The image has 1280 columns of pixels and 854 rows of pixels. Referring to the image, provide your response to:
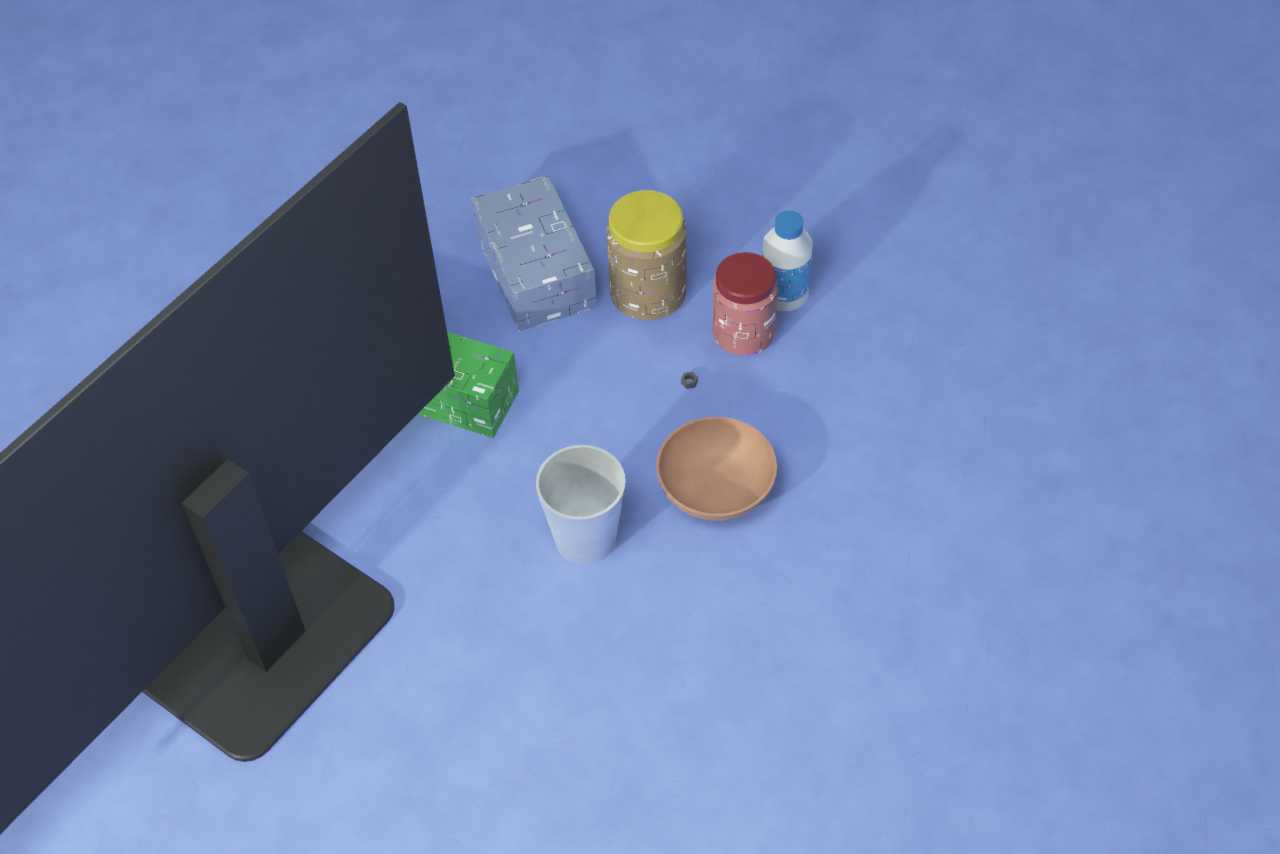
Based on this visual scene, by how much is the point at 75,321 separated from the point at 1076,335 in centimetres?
109.3

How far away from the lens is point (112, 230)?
2.044 m

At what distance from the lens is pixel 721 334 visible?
1.897m

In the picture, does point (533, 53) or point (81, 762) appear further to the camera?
point (533, 53)

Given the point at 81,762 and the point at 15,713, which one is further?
the point at 81,762

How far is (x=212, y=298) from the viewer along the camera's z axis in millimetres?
1386

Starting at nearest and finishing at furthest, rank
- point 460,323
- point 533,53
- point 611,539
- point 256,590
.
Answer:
point 256,590
point 611,539
point 460,323
point 533,53

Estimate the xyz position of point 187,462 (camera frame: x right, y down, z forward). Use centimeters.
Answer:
(-37.2, 2.9, 146.6)

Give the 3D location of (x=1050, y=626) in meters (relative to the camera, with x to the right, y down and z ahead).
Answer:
(0.394, 0.192, 1.714)

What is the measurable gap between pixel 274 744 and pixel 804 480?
0.584 metres

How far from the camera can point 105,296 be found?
1986 millimetres

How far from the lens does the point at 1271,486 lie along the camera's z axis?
1.801 meters

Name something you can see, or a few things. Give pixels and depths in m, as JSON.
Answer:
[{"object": "box", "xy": [534, 253], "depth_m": 1.921}, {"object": "monitor", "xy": [220, 481], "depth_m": 1.496}]

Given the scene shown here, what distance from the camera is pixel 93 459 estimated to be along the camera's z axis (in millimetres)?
1361

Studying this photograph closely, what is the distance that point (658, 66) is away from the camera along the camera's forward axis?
85.85 inches

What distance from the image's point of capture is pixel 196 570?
1.557 meters

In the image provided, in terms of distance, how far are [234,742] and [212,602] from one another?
0.469 feet

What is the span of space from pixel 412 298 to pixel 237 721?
0.428 meters
